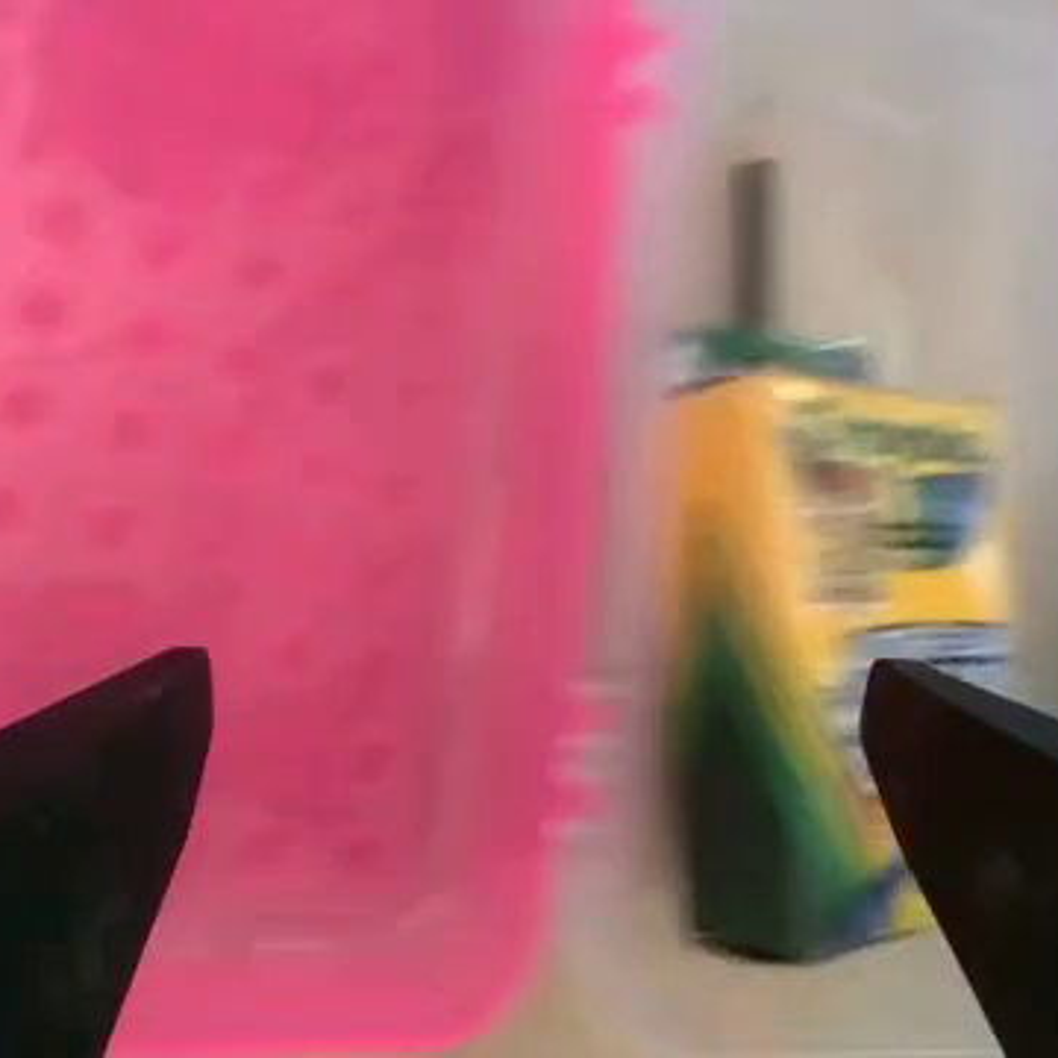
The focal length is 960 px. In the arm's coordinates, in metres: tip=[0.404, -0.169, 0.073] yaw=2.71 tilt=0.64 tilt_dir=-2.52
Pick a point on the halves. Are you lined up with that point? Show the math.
Halves: pixel (530, 880)
Going straight down, the gripper lands at: (376, 713)
Gap right in the image ~ 0.031 m
Gap up in the image ~ -0.032 m
Image right, in the arm's axes = (cos(yaw), sin(yaw)) = (cos(2.71), sin(2.71)) = (-0.908, 0.418)
Image up, in the arm's axes = (-sin(yaw), cos(yaw)) = (-0.418, -0.908)
Move = gap right * image right + gap up * image up = 0.031 * (-0.908, 0.418) + (-0.032) * (-0.418, -0.908) = (-0.015, 0.042) m
Goal = tip + move = (0.404, -0.169) + (-0.015, 0.042) = (0.389, -0.127) m
Length of the move = sqrt((-0.015)**2 + 0.042**2) = 0.045 m
Lined up (within 0.02 m)? 0.045 >= 0.02, so no
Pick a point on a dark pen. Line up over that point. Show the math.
Dark pen: pixel (753, 239)
Going straight down, the gripper lands at: (376, 713)
Gap right in the image ~ 0.087 m
Gap up in the image ~ 0.107 m
Image right, in the arm's axes = (cos(yaw), sin(yaw)) = (cos(2.71), sin(2.71)) = (-0.908, 0.418)
Image up, in the arm's axes = (-sin(yaw), cos(yaw)) = (-0.418, -0.908)
Move = gap right * image right + gap up * image up = 0.087 * (-0.908, 0.418) + 0.107 * (-0.418, -0.908) = (-0.124, -0.061) m
Goal = tip + move = (0.404, -0.169) + (-0.124, -0.061) = (0.280, -0.230) m
Length of the move = sqrt((-0.124)**2 + (-0.061)**2) = 0.138 m
Already lined up (within 0.02 m)? 0.138 >= 0.02, so no
